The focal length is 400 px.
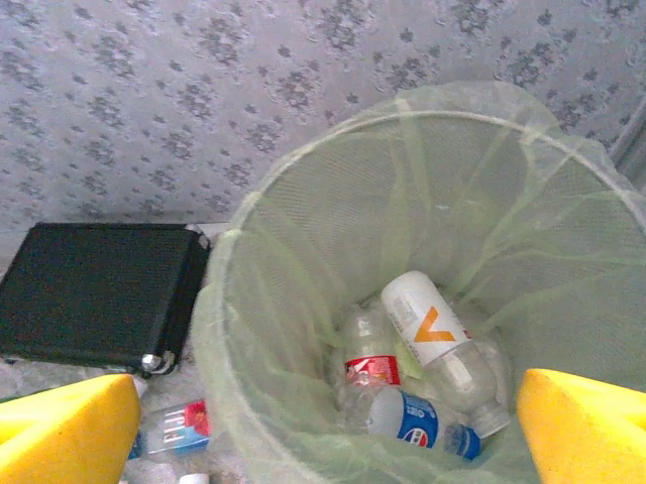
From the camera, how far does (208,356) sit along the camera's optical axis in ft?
0.76

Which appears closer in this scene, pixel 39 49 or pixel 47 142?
pixel 39 49

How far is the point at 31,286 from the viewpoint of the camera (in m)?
0.56

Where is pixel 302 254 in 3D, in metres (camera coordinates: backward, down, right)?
(-0.341, 0.011, -0.019)

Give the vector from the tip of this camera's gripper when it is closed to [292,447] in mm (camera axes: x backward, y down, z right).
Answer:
(-101, 66, -17)

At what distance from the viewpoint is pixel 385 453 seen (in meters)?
0.20

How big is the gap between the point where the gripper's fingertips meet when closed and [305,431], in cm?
12.4

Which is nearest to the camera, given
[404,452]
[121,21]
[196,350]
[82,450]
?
[82,450]

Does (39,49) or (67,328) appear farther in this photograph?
(67,328)

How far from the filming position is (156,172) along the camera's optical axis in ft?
1.83

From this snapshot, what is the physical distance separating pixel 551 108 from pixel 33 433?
1.598 feet

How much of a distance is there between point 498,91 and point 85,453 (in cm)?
30.3

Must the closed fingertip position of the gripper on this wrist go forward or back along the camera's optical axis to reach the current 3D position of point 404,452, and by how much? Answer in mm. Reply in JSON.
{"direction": "forward", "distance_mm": 107}

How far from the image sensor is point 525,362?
1.284 ft

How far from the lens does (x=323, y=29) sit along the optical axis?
357 millimetres

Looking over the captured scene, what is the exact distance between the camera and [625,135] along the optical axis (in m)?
0.43

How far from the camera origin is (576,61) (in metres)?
0.36

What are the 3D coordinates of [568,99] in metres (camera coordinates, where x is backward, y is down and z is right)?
(-0.404, -0.148, 0.253)

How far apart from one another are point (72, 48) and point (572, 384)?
489mm

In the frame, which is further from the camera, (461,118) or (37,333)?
(37,333)

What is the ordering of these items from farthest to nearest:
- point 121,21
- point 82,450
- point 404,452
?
1. point 121,21
2. point 404,452
3. point 82,450

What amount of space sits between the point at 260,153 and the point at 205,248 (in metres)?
0.18

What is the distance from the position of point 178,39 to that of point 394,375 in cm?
40.3

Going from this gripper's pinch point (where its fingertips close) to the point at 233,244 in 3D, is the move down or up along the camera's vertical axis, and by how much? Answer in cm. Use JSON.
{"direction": "up", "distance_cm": 3.4}

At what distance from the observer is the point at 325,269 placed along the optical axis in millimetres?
389

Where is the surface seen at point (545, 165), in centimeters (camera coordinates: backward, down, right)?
(-26.7, -5.2, 15.1)

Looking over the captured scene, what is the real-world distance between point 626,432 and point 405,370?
0.42 m
